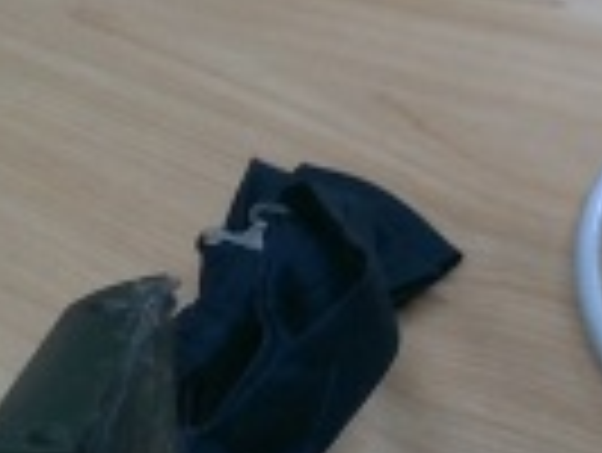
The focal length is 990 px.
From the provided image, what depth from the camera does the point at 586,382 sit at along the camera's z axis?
0.610ft

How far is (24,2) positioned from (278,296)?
0.623ft

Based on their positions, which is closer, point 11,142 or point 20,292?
point 20,292

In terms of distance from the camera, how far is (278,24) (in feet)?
0.97

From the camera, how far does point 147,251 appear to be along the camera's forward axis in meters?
0.23

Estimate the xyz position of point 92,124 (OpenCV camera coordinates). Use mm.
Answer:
(-57, -28, 276)

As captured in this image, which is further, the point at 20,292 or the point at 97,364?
the point at 20,292

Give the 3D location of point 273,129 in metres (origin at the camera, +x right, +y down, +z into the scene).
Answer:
(-0.007, -0.025, 0.260)

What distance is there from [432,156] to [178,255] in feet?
0.22

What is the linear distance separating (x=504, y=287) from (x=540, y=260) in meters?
0.01

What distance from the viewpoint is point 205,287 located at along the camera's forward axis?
198mm

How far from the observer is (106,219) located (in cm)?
24.5

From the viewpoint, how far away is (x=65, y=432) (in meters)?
0.07

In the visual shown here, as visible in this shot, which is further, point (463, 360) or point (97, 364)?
point (463, 360)

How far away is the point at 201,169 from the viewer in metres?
0.25

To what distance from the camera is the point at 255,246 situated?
199 millimetres

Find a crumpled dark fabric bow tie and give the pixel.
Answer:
(301,342)

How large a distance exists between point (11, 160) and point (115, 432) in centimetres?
20.7
